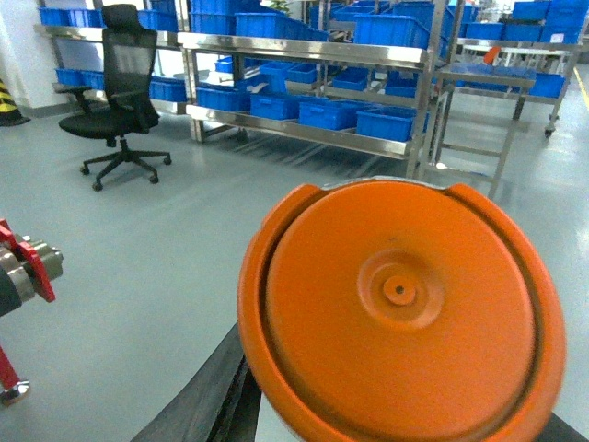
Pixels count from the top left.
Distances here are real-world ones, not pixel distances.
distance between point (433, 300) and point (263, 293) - 1.2 inches.
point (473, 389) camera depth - 2.5 inches.
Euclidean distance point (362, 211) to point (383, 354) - 1.0 inches.
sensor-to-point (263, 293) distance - 2.7 inches.
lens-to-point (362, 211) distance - 2.7 inches.
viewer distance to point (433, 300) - 2.7 inches.
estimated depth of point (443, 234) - 2.7 inches.
